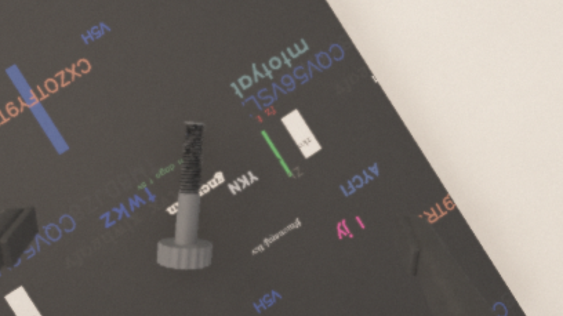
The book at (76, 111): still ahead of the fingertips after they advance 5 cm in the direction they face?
No

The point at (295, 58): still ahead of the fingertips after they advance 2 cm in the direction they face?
Yes

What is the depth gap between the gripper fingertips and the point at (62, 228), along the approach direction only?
1.6 cm along the approach axis.

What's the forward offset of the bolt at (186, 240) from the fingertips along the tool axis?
Roughly 0.9 cm.

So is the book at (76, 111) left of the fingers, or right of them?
Hmm, left.

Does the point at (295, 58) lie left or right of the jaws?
Pretty sure it's right.

